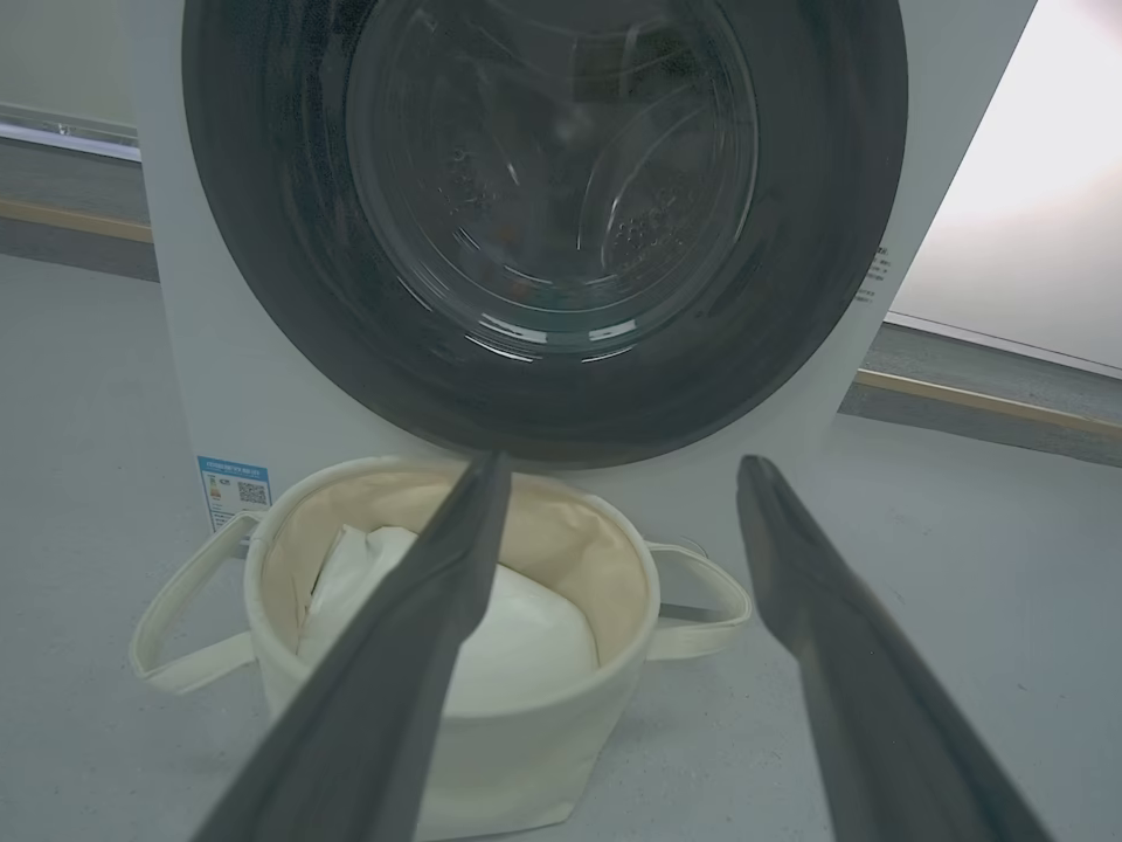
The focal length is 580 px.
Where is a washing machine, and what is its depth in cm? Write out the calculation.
Location: (545, 218)
Edge pixels: (163, 287), (897, 287)
Apparent span = 897 - 163 = 734 px
True span ≈ 60.0 cm
Depth = focal length × true span / apparent span = 580 × 60.0 / 734 = 47.4 cm
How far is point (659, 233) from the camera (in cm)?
47.9
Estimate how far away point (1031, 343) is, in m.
1.640
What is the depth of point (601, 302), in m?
0.511
